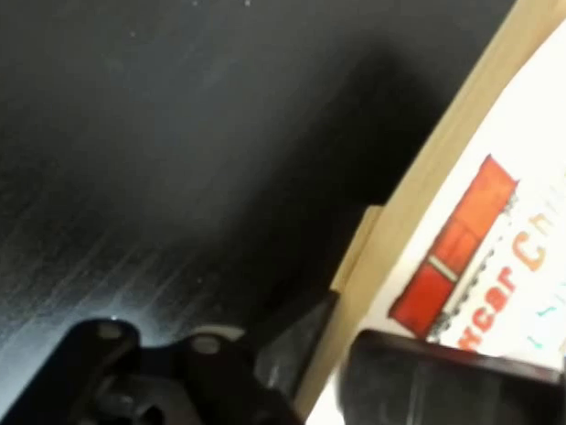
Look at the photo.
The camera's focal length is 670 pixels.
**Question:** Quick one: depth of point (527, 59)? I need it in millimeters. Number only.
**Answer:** 159

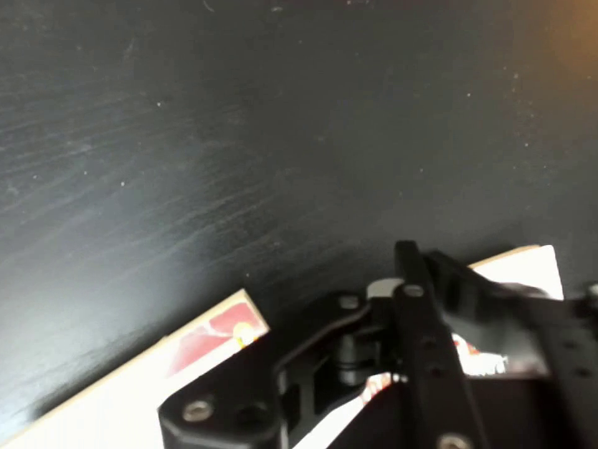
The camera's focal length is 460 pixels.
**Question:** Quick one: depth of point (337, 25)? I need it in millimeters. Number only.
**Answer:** 216

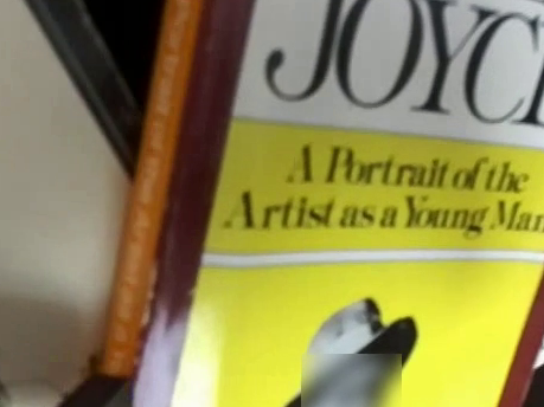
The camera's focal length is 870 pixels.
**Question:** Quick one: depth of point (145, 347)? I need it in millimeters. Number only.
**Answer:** 144

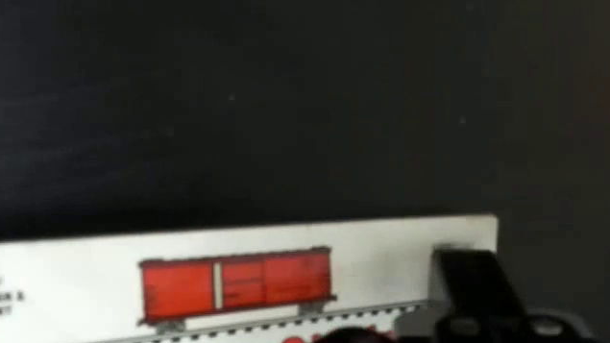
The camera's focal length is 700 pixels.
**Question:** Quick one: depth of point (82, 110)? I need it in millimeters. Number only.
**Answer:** 157

